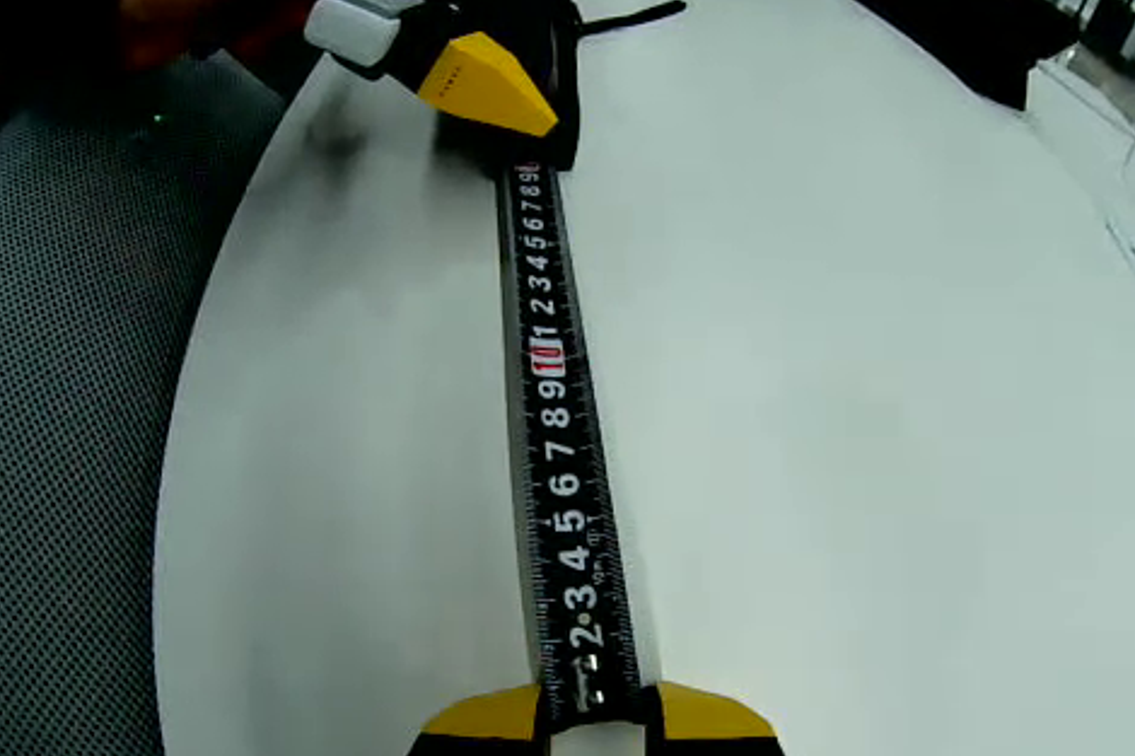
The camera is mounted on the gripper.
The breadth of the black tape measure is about 1 inch.
